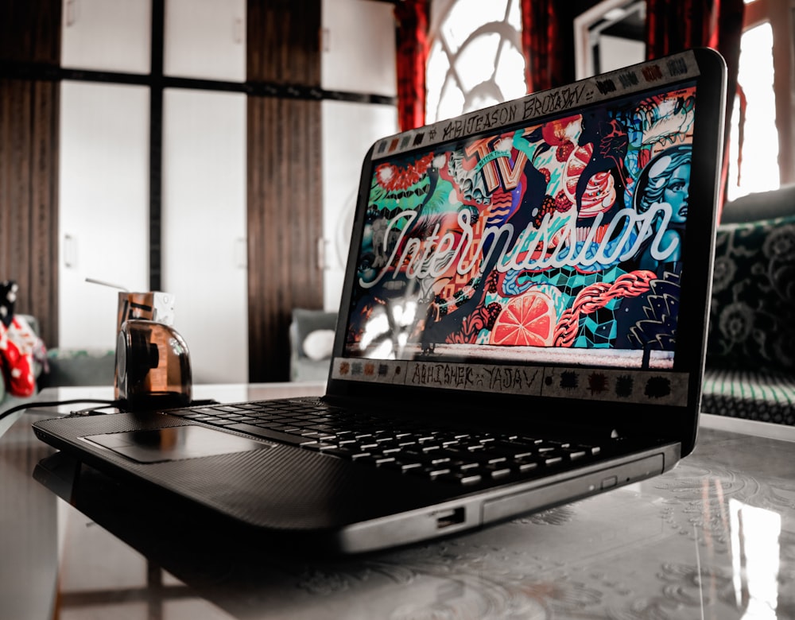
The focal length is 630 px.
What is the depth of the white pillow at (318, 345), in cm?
360.7
